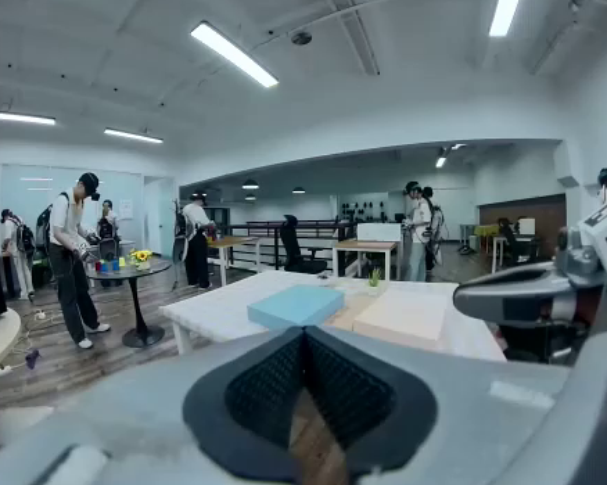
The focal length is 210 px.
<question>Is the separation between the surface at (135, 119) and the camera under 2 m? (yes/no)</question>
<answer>no</answer>
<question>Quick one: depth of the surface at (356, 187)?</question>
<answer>5.81 m</answer>
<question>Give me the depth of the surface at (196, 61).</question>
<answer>2.45 m</answer>
